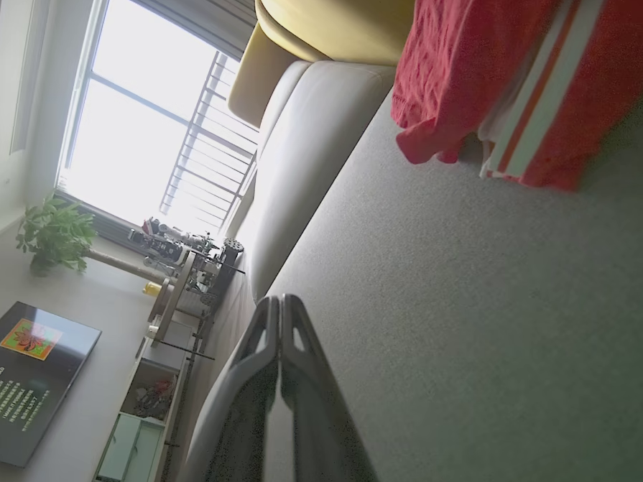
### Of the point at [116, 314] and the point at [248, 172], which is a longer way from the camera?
The point at [248, 172]

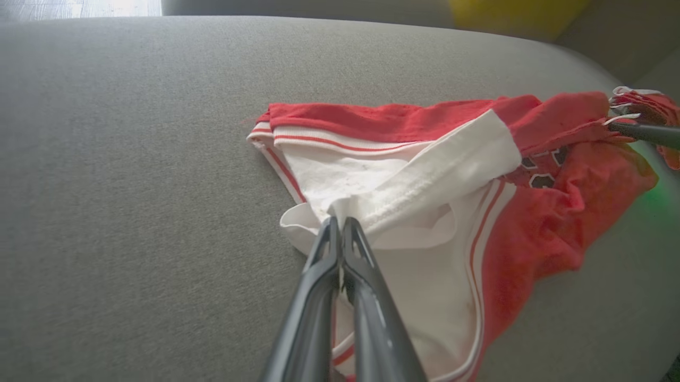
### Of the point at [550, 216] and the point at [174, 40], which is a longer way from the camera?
The point at [174, 40]

